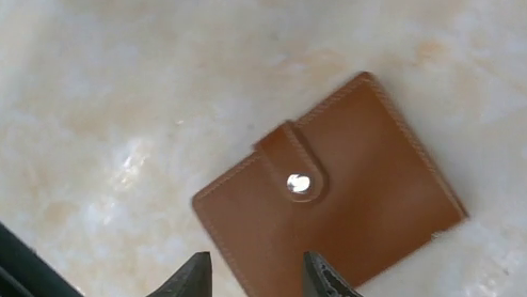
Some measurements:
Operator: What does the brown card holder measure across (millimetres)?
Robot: ~103mm
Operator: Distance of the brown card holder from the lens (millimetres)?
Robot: ~206mm
